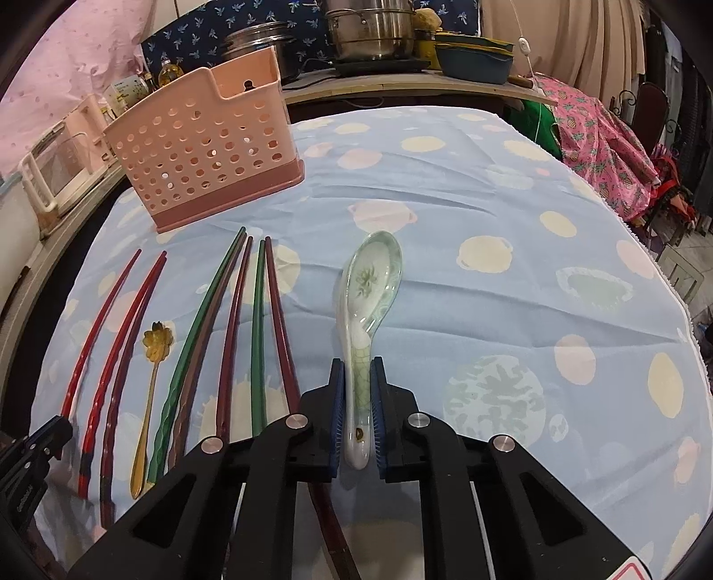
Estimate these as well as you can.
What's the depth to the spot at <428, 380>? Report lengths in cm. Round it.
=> roughly 12 cm
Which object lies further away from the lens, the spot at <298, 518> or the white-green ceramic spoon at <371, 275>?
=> the white-green ceramic spoon at <371, 275>
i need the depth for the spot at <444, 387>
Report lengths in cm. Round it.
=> roughly 12 cm
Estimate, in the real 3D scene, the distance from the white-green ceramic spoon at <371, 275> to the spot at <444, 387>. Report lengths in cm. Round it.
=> roughly 8 cm
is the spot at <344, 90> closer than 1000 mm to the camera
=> yes
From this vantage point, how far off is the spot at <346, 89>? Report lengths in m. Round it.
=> roughly 0.49 m
